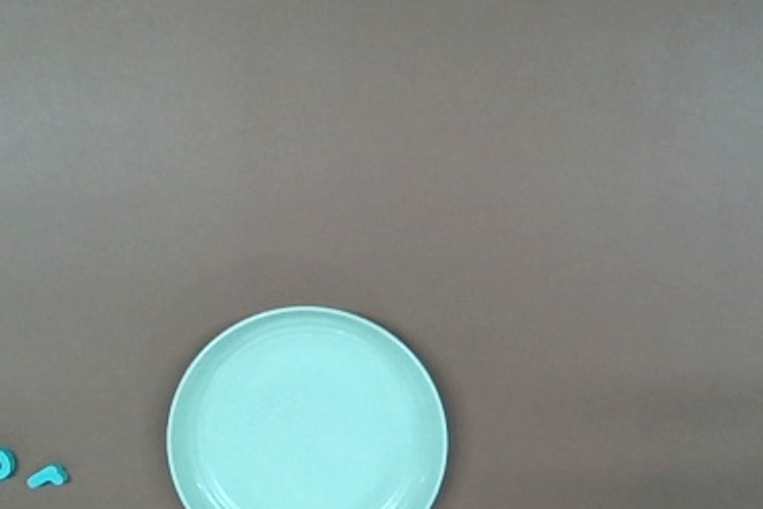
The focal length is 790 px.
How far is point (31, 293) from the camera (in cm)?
56.4
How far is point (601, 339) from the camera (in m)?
0.571
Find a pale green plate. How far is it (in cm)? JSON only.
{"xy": [305, 418], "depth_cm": 57.2}
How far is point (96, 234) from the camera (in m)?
0.558
